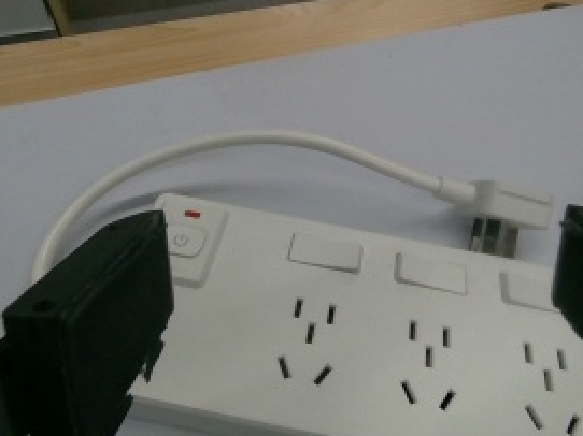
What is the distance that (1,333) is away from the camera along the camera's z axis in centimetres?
19.4

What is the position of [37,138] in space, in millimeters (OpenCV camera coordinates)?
(-138, -44, 260)

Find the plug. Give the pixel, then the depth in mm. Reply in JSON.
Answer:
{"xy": [508, 209], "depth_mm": 204}

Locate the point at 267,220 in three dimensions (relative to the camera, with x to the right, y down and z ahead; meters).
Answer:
(-0.010, 0.001, 0.204)

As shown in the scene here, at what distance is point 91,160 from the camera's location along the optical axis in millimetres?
253

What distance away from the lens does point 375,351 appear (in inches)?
6.72

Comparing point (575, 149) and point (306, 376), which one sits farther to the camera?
point (575, 149)

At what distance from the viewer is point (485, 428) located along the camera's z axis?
156 mm

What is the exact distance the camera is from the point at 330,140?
21.2cm

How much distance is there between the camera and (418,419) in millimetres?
157

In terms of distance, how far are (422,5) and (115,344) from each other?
1.397 ft

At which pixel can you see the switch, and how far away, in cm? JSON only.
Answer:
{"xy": [183, 239], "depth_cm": 19.2}

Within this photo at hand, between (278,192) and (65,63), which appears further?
(65,63)

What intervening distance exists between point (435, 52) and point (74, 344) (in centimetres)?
32.9

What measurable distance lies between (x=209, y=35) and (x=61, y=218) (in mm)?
214

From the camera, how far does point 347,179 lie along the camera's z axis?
25.4 cm

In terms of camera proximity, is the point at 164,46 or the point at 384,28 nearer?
the point at 164,46

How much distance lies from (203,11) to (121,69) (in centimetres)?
131.9

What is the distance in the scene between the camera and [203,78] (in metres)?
0.299
